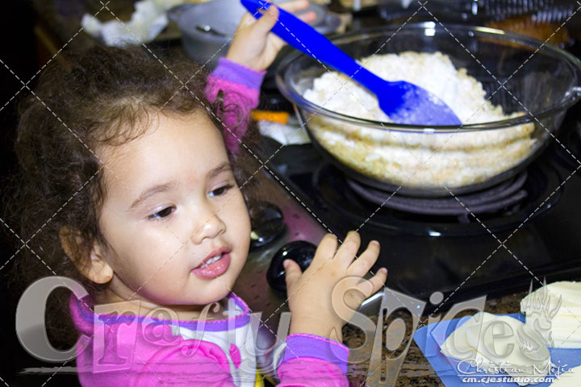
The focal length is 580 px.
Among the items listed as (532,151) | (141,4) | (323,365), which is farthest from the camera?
(141,4)

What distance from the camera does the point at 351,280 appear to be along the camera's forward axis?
2.14 feet

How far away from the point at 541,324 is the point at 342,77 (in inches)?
16.9

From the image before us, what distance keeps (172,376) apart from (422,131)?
0.37 meters

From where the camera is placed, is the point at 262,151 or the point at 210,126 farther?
the point at 262,151

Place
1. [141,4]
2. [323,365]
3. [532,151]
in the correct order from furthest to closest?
[141,4], [532,151], [323,365]

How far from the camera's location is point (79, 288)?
0.65 m

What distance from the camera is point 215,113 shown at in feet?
2.24

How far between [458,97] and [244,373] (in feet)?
1.50

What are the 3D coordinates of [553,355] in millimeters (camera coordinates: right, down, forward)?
(240, 148, 529)

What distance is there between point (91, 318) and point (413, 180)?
1.33 ft

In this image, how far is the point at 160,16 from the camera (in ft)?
4.16

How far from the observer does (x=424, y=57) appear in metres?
0.84

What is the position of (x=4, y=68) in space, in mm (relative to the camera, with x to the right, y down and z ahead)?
(-662, -291, 1348)

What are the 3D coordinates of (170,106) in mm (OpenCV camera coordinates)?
(-126, -92, 610)

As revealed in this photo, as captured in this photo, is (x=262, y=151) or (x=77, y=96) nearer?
(x=77, y=96)

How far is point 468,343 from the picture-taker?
539 millimetres

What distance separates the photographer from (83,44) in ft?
3.64

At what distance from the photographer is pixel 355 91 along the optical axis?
81 cm

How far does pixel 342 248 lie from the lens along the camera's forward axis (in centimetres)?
67

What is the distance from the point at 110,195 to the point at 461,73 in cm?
52

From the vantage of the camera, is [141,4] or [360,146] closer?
[360,146]

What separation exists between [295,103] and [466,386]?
0.38 m
